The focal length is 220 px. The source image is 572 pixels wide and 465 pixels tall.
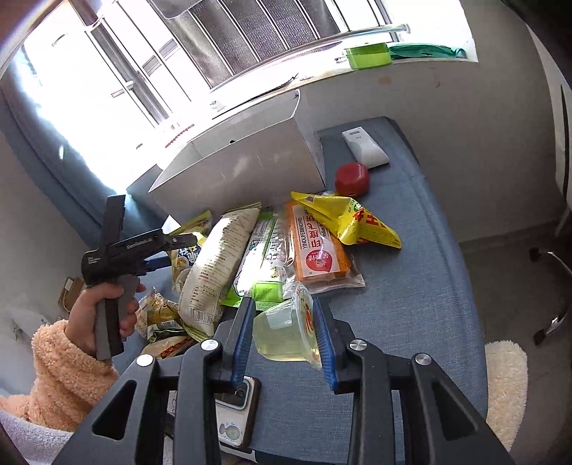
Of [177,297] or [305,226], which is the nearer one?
[305,226]

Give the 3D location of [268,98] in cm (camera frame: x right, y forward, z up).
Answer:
(-3.0, 41.6, 33.5)

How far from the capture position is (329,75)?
0.360 metres

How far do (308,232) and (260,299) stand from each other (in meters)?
0.090

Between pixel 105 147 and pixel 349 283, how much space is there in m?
0.969

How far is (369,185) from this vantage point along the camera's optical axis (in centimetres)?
27.5

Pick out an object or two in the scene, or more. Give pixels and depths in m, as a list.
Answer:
- yellow packet (350,222): 0.195 m
- orange cracker pack (318,250): 0.224 m
- white bag (214,264): 0.250 m
- red cup (351,179): 0.265 m
- phone (236,418): 0.155 m
- green packet (265,250): 0.264 m

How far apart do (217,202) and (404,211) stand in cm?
27.8

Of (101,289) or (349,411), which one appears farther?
(101,289)

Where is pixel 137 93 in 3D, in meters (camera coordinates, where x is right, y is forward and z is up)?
(-0.771, 0.767, 0.818)

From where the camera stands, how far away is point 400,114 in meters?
0.381

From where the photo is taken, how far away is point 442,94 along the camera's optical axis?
30.5 centimetres

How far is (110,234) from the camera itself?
8.66 inches

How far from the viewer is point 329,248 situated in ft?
0.734

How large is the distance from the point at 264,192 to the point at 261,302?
0.557 feet

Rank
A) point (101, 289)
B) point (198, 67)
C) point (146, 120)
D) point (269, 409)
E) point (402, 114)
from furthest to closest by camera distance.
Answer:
point (146, 120)
point (198, 67)
point (402, 114)
point (101, 289)
point (269, 409)

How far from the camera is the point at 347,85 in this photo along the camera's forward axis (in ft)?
1.183

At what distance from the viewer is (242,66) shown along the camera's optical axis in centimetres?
67.1
